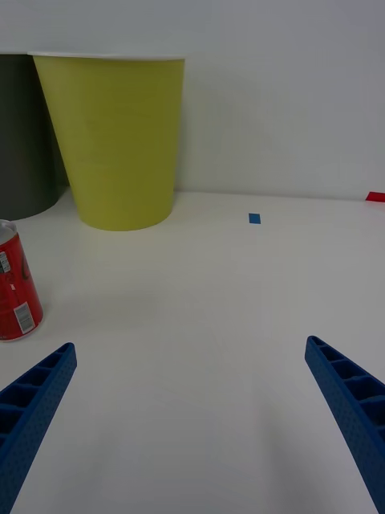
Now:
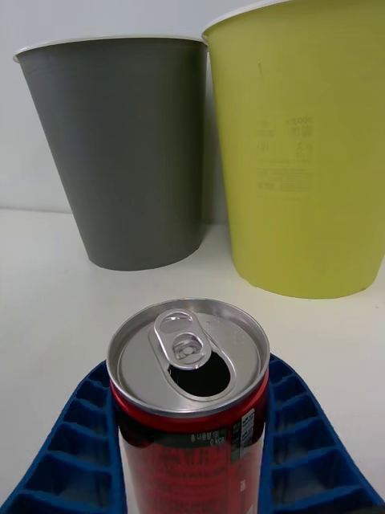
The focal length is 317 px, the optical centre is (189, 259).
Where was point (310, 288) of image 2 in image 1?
[121, 224]
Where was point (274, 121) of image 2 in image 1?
[78, 122]
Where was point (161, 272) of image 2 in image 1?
[24, 221]
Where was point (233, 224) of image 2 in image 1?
[71, 185]
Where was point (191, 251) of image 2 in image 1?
[48, 206]
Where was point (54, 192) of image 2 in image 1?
out of view
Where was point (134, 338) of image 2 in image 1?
out of view
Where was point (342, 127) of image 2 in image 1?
[116, 128]
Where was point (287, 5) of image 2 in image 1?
[71, 60]
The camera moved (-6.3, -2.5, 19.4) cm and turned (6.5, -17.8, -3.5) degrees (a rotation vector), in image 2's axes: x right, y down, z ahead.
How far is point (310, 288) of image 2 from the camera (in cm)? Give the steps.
Same point in image 1: (121, 224)
Lens distortion: small
Without the rotation = (121, 224) rotated by (-6.5, 17.8, 3.5) degrees = (222, 260)
Shift in x = 222 - 310 = -88 px
Pixels from centre = 222 - 189 = 33 px
Depth = (focal length * move right - pixels from centre * move ahead) / shift = (317 * (-6.3) - 33 * 19.4) / (-88) = (-1997.1 - 640.2) / (-88) = -2637.3 / (-88) = 30.0 cm
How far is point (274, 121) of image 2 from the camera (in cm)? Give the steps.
Same point in image 1: (78, 122)
Lens distortion: small
Without the rotation = (78, 122) rotated by (-6.5, 17.8, 3.5) degrees = (190, 166)
Shift in x = 190 - 274 = -84 px
Pixels from centre = 190 - 189 = 1 px
Depth = (focal length * move right - pixels from centre * move ahead) / shift = (317 * (-6.3) - 1 * 19.4) / (-84) = (-1997.1 - 19.4) / (-84) = -2016.5 / (-84) = 24.0 cm
